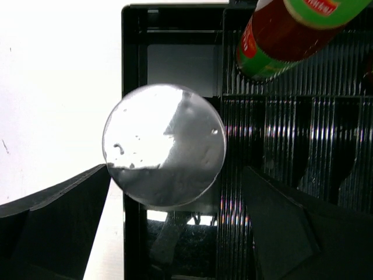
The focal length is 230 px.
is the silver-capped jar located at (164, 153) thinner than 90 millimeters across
yes
